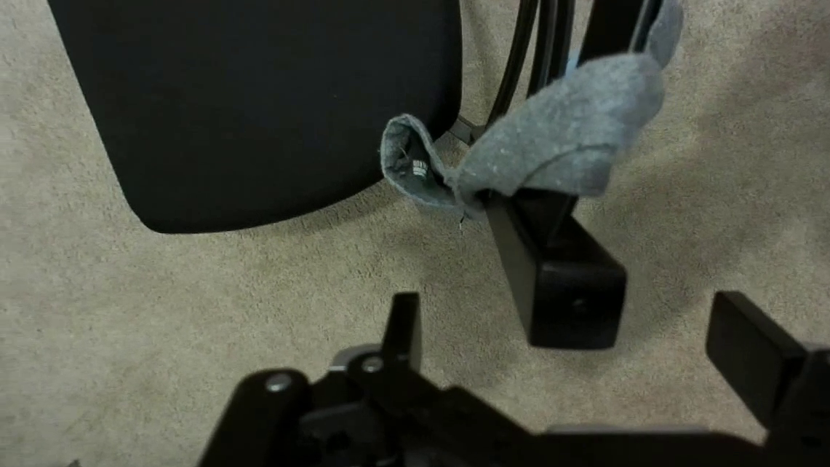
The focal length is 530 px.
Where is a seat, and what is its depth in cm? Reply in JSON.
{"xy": [247, 92], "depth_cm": 56.4}
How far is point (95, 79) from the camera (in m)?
0.578
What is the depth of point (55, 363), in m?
1.338
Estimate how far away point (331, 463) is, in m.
0.114
